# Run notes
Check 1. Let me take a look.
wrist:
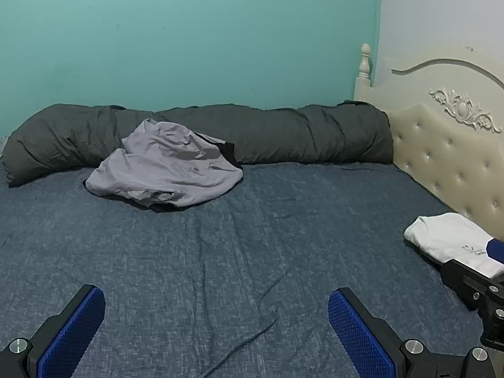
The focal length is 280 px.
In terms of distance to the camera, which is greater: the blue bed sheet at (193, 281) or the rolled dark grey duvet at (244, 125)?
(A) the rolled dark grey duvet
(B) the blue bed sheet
A
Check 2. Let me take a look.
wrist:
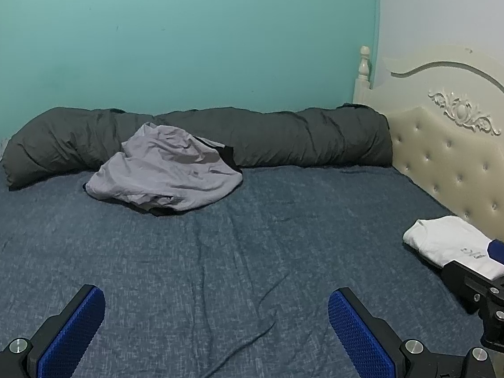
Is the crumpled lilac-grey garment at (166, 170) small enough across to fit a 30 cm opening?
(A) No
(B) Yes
A
